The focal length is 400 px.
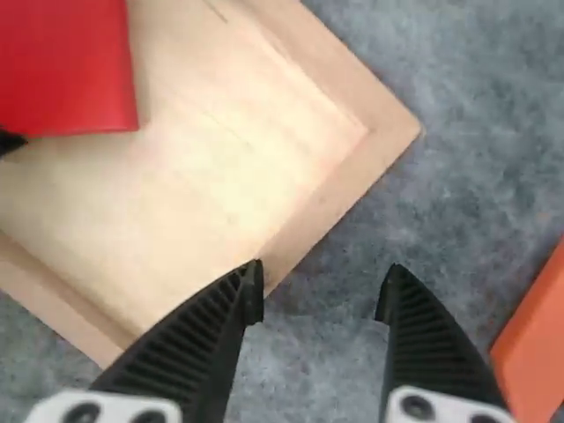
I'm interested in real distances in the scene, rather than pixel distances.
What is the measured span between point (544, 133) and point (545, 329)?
0.06 m

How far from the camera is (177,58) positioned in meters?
0.12

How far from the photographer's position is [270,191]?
4.87 inches

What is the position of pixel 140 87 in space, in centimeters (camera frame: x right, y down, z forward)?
(-4.5, -3.7, 11.8)

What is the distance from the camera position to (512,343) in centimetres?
12.8

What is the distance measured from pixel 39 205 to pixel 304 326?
9.2cm

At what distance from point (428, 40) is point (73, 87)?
0.10m

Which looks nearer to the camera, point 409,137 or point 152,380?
point 152,380

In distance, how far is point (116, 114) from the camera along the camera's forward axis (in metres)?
0.11

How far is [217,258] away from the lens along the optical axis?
12.7 cm

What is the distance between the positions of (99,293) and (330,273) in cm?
7.5

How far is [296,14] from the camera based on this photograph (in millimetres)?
113

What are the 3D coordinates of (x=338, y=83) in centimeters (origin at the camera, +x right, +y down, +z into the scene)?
(1.4, -3.8, 11.8)

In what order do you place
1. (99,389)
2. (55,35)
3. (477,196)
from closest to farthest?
(99,389)
(55,35)
(477,196)

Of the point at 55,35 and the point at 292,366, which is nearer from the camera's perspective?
the point at 55,35

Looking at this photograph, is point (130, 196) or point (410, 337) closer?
point (410, 337)

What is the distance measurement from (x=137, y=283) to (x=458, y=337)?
0.312ft

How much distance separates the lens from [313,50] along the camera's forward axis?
4.55 inches

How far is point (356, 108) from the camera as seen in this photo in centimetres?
11.9

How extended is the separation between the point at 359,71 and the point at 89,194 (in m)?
0.09

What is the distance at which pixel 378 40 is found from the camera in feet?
0.39

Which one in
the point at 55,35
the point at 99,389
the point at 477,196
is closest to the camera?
the point at 99,389

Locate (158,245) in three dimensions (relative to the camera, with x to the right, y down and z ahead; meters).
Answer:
(-0.042, 0.011, 0.126)
